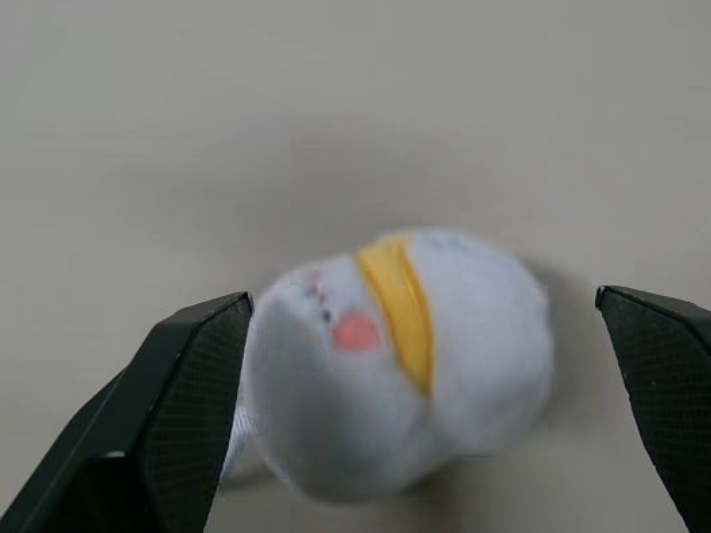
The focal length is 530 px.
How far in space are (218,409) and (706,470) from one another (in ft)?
0.23

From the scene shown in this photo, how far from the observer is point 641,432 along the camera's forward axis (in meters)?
0.09

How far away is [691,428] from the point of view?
2.88 inches

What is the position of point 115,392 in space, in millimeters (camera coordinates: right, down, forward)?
(-30, 16, 67)

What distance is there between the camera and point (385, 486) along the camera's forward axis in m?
0.11

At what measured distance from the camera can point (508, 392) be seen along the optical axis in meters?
0.11

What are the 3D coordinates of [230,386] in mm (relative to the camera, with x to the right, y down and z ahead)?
(-21, 21, 91)

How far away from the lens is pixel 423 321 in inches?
4.49

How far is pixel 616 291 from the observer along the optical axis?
0.322 feet

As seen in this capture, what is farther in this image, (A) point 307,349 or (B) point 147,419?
(A) point 307,349

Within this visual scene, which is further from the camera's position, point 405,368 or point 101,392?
point 405,368

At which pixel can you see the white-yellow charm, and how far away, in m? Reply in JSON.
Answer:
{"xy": [396, 358], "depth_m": 0.111}

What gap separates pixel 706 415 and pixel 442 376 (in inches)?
2.00

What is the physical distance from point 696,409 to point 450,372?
0.159 feet

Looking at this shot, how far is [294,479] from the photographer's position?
4.39 inches

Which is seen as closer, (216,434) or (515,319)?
(216,434)

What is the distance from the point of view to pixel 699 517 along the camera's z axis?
72 millimetres
